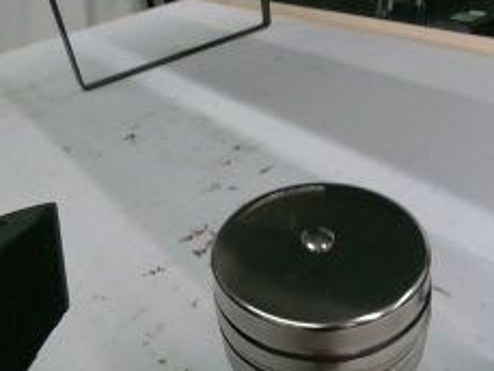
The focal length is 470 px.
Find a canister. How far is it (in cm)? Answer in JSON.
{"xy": [320, 290], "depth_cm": 7.7}
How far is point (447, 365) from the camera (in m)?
0.15
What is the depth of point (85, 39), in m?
0.52
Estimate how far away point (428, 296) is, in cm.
8.2
